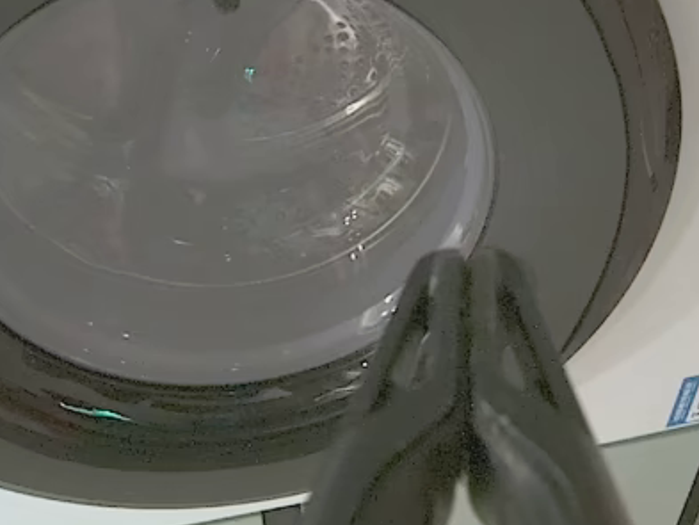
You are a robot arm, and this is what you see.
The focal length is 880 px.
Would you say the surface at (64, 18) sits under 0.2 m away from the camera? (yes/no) no
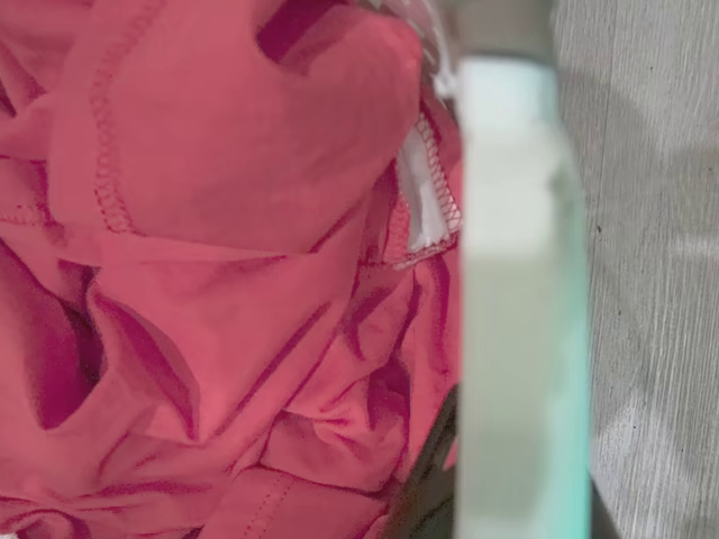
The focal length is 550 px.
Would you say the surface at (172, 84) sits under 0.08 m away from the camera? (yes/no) no
